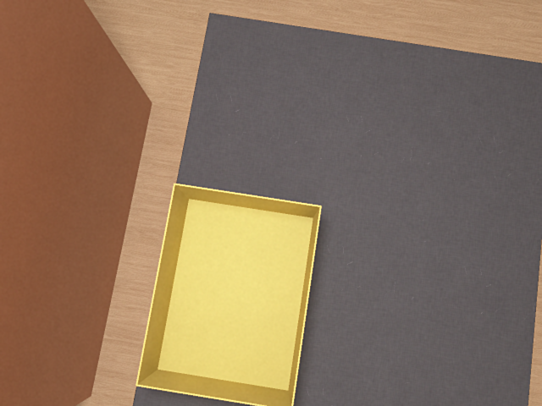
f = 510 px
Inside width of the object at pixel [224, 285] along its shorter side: 11.1 inches
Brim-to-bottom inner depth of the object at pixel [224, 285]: 6.6 inches
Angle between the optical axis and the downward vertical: 9°
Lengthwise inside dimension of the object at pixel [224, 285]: 14.8 inches
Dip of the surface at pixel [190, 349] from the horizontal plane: 0°
